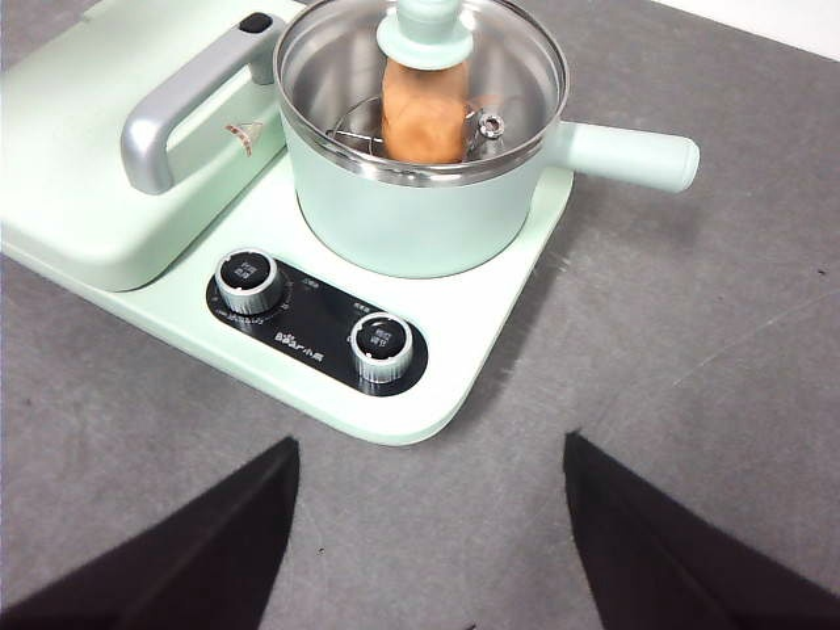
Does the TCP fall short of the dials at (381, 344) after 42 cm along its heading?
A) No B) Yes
A)

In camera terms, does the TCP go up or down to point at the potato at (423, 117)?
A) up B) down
A)

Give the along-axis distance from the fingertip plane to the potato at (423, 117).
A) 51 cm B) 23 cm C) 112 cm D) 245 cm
B)

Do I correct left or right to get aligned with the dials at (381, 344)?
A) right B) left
B)

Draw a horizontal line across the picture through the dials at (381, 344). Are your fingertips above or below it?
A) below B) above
A)

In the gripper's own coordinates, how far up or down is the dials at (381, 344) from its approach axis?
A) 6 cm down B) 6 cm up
A)

